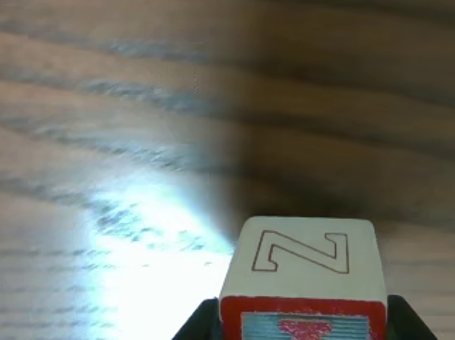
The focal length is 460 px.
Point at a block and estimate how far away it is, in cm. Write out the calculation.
Location: (304, 295)
Opposite edges: (222, 319), (385, 319)
Span in pixels = 385 - 222 = 163 px
Real span ~ 2.9 cm
Depth = focal length * real span / span in pixels = 460 * 2.9 / 163 = 8.2 cm
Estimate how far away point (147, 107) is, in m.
0.105
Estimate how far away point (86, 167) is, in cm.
10.8
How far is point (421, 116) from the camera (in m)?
0.108
